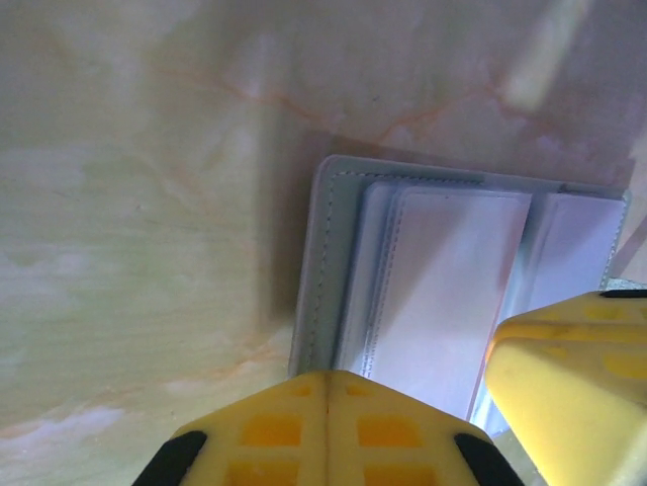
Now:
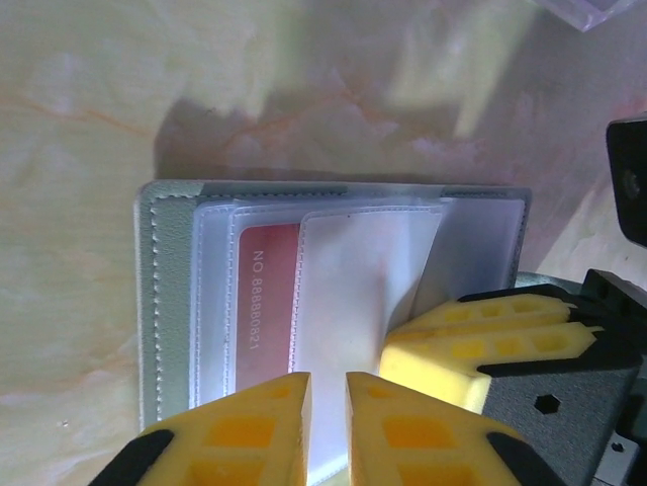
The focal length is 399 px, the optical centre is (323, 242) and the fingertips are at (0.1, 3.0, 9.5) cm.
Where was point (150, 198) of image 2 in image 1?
[331, 174]
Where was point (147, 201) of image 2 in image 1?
[328, 177]
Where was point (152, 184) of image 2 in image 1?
[333, 159]
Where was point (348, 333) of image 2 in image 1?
[468, 326]
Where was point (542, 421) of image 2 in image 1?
out of view
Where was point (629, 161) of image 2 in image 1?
out of view
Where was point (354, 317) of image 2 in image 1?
[475, 311]
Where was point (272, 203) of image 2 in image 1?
[427, 186]
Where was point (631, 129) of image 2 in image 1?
out of view
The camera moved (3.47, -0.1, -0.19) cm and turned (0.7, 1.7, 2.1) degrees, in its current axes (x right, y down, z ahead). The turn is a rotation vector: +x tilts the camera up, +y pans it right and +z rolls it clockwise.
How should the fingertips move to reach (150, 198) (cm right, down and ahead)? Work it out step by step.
Same point in image 1: (331, 174)
Lens distortion: small
Without the rotation = (331, 174) rotated by (-0.7, -1.7, -2.1) degrees = (317, 179)
Parallax in x = 317 - 150 = 167 px
Pixels from centre = 317 - 323 = -6 px
Depth = (focal length · move right - pixels from centre · move ahead) / parallax = (399 · 3.47 - (-6) · (-0.19)) / 167 = (1384.53 - 1.14) / 167 = 1383.39 / 167 = 8.3 cm
Right of the camera = (x - centre x) · depth / focal length = (150 - 323) · 8.3 / 399 = -3.6 cm
Down from the camera = (y - centre y) · depth / focal length = (198 - 242) · 8.3 / 399 = -0.9 cm
From the fingertips = (right, down, depth) - fingertips = (-3.6, -0.9, 8.3) - (0.1, 3.0, 9.5) = (-3.7, -3.9, -1.2) cm
Is that point where the fingertips would close? no
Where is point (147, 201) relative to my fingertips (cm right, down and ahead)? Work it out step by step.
Same point in image 1: (328, 177)
Lens distortion: small
Without the rotation = (328, 177) rotated by (-0.7, -1.7, -2.1) degrees = (314, 182)
Parallax in x = 314 - 147 = 167 px
Pixels from centre = 314 - 323 = -9 px
Depth = (focal length · move right - pixels from centre · move ahead) / parallax = (399 · 3.47 - (-9) · (-0.19)) / 167 = (1384.53 - 1.71) / 167 = 1382.82 / 167 = 8.3 cm
Right of the camera = (x - centre x) · depth / focal length = (147 - 323) · 8.3 / 399 = -3.7 cm
Down from the camera = (y - centre y) · depth / focal length = (201 - 242) · 8.3 / 399 = -0.9 cm
From the fingertips = (right, down, depth) - fingertips = (-3.7, -0.9, 8.3) - (0.1, 3.0, 9.5) = (-3.8, -3.9, -1.2) cm
Is that point where the fingertips would close? no
